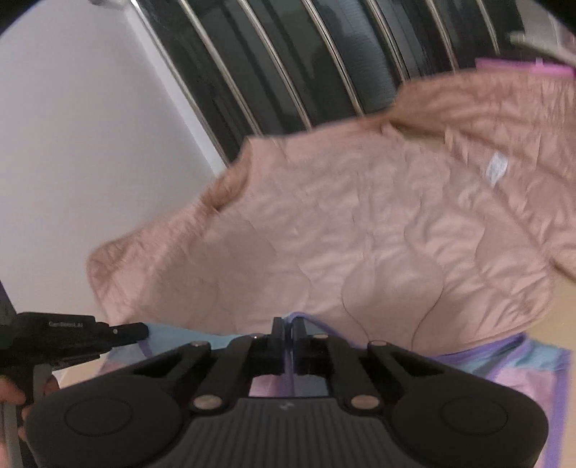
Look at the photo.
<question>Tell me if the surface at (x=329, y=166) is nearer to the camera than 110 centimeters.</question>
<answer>Yes.</answer>
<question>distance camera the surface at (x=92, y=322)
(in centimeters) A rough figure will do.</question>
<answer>19 centimeters.</answer>
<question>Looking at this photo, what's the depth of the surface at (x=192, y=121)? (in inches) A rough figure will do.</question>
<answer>30 inches.</answer>
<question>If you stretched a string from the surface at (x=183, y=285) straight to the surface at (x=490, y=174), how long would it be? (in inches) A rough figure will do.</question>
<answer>17 inches.</answer>
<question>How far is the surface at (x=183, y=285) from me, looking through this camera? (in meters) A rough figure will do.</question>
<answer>0.37 meters.</answer>
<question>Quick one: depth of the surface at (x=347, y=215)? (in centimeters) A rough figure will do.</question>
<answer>32 centimeters.</answer>
